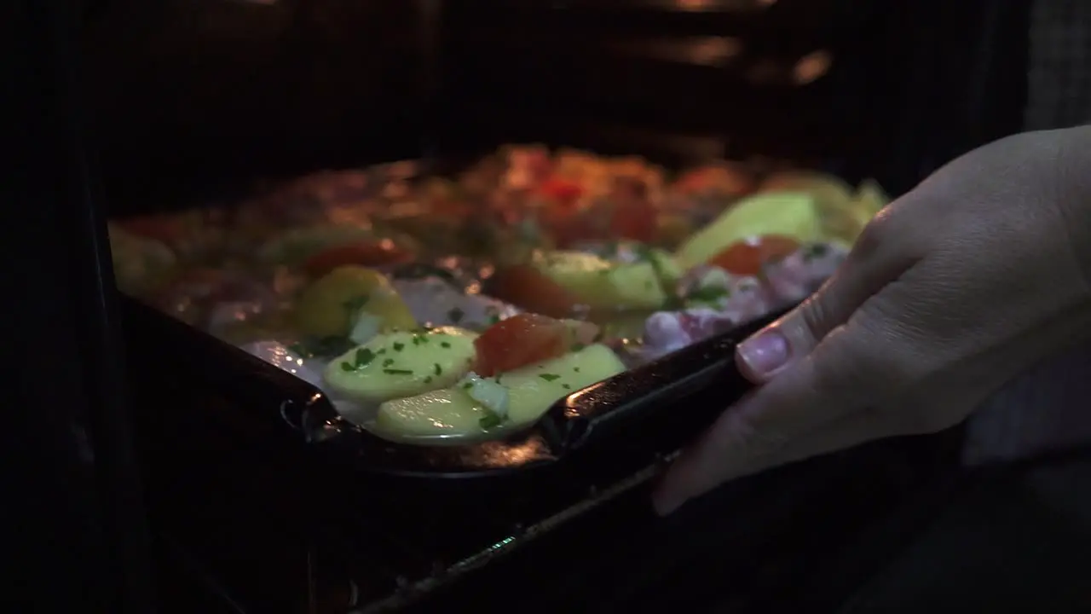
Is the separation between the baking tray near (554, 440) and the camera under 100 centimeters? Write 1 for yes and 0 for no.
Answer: 1
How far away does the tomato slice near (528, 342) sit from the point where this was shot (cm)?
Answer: Looks like 55.7 centimeters.
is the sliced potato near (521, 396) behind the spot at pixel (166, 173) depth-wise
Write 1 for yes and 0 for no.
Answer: 0
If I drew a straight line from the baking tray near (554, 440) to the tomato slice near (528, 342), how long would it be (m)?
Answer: About 0.097 meters apart.
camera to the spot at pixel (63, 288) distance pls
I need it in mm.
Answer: Somewhere near 420 millimeters.
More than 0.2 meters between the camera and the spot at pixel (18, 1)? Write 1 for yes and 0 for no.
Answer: 1
